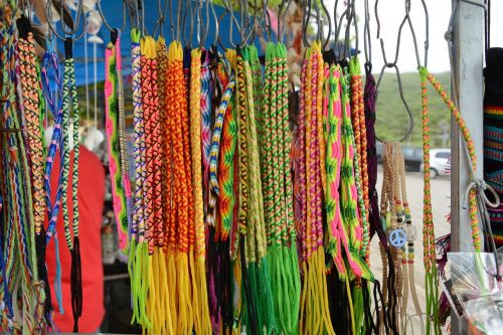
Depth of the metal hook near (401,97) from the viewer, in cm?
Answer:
64.9
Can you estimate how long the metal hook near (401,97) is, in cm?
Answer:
7.5
